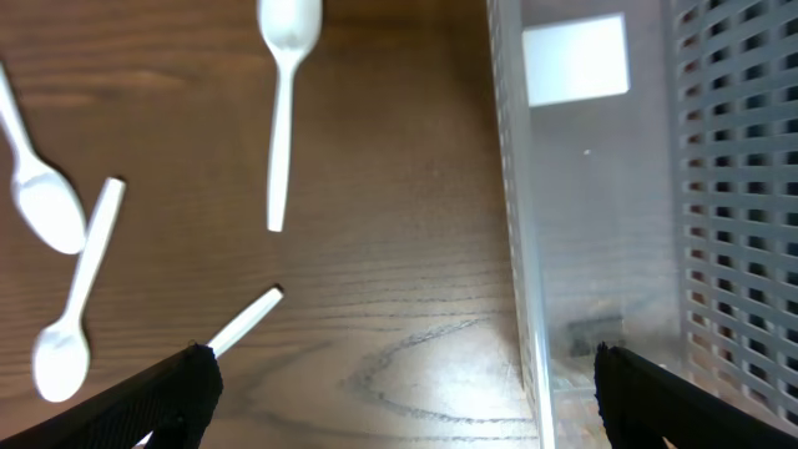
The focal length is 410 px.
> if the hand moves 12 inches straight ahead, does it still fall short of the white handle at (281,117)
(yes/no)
no
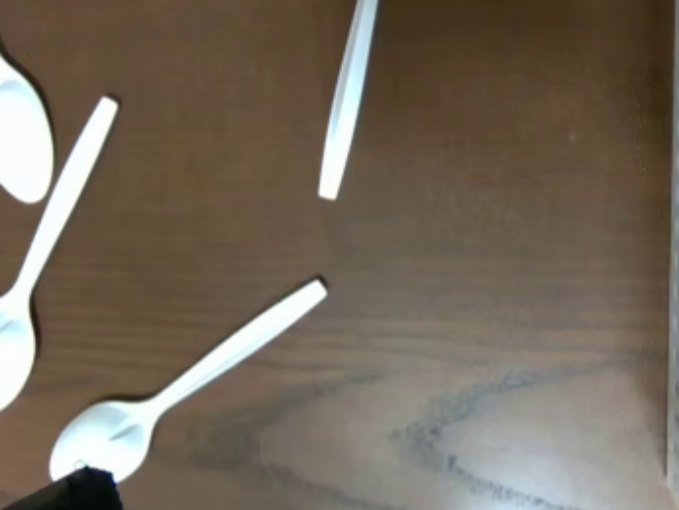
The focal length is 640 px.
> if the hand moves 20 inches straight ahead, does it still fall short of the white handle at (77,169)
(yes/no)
no
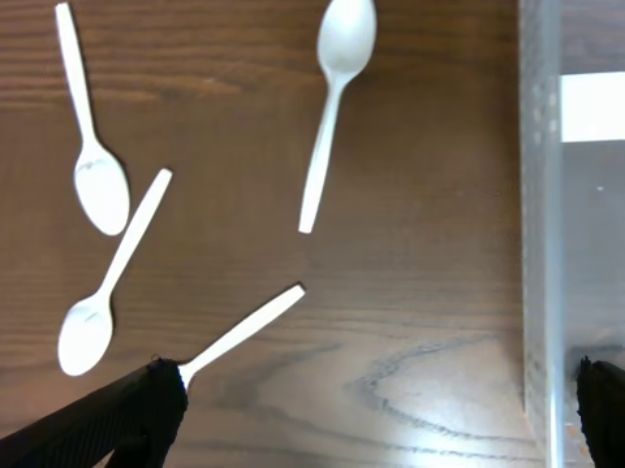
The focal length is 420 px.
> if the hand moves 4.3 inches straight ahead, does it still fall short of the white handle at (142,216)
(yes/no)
yes
